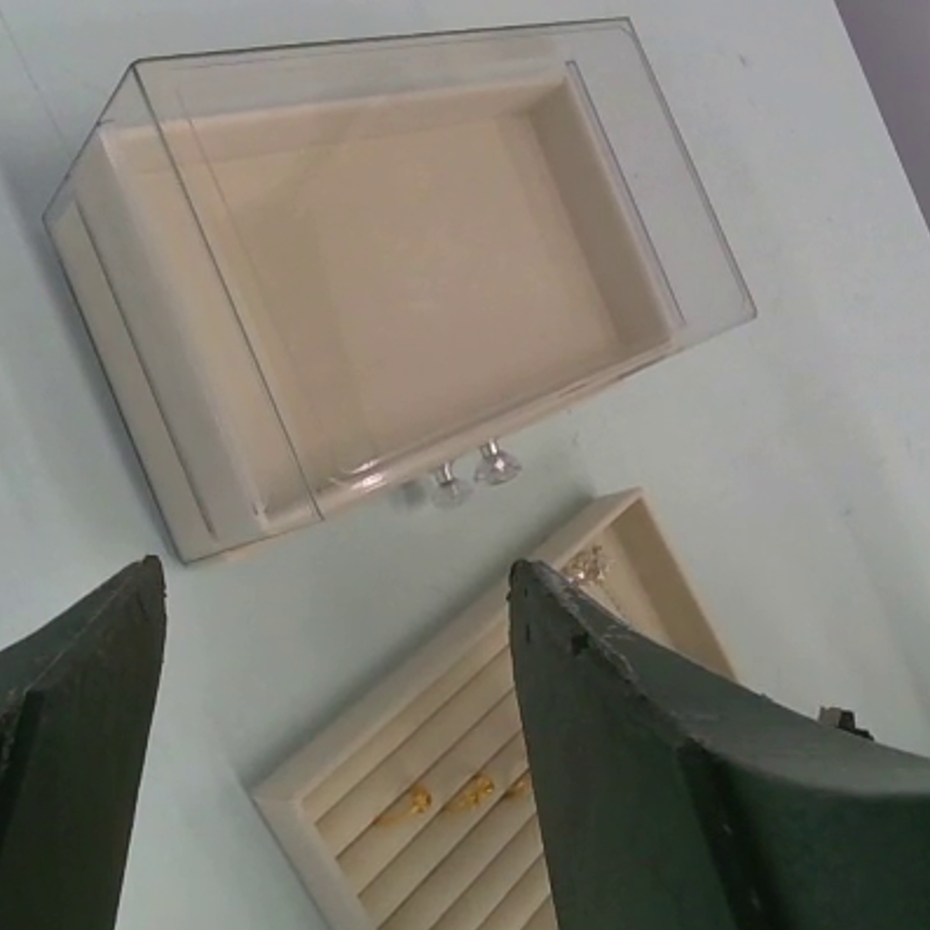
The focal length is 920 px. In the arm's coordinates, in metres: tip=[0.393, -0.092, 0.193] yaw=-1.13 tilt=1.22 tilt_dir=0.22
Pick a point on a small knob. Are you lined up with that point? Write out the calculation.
Small knob: pixel (500, 465)
Going straight down, the gripper lands at: (57, 661)
Error right in the picture ≈ 0.148 m
Error up in the picture ≈ 0.075 m
Picture right, in the arm's axes = (cos(yaw), sin(yaw)) = (cos(-1.13), sin(-1.13)) = (0.427, -0.904)
Picture up, in the arm's axes = (-sin(yaw), cos(yaw)) = (0.904, 0.427)
Move = error right * picture right + error up * picture up = 0.148 * (0.427, -0.904) + 0.075 * (0.904, 0.427) = (0.131, -0.102) m
Goal = tip + move = (0.393, -0.092) + (0.131, -0.102) = (0.524, -0.194) m
Length of the move = sqrt(0.131^2 + (-0.102)^2) = 0.166 m
Lined up (within 0.02 m)? 0.166 >= 0.02, so no
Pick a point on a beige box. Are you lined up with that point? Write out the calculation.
Beige box: pixel (406, 818)
Going straight down, the gripper lands at: (57, 661)
Error right in the picture ≈ 0.131 m
Error up in the picture ≈ -0.054 m
Picture right, in the arm's axes = (cos(yaw), sin(yaw)) = (cos(-1.13), sin(-1.13)) = (0.427, -0.904)
Picture up, in the arm's axes = (-sin(yaw), cos(yaw)) = (0.904, 0.427)
Move = error right * picture right + error up * picture up = 0.131 * (0.427, -0.904) + (-0.054) * (0.904, 0.427) = (0.007, -0.141) m
Goal = tip + move = (0.393, -0.092) + (0.007, -0.141) = (0.400, -0.233) m
Length of the move = sqrt(0.007^2 + (-0.141)^2) = 0.141 m
Lined up (within 0.02 m)? 0.141 >= 0.02, so no
